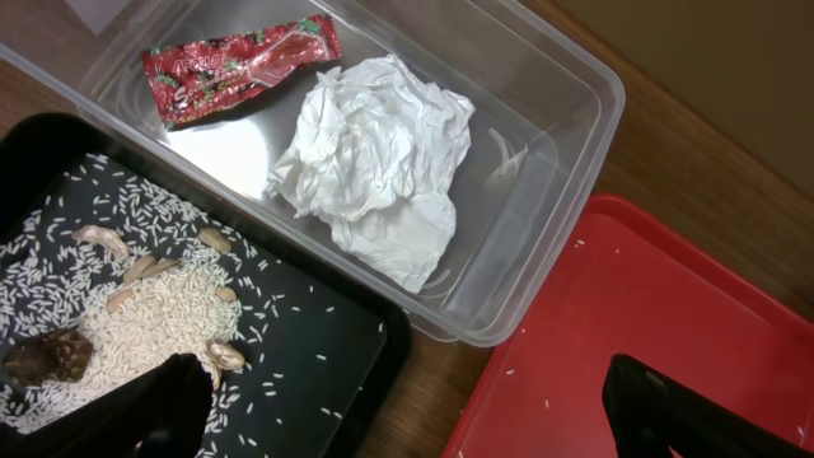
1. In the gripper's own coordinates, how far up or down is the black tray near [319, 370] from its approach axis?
0.140 m down
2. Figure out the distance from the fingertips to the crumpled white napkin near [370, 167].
roughly 0.204 m
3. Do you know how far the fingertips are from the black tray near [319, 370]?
roughly 0.208 m
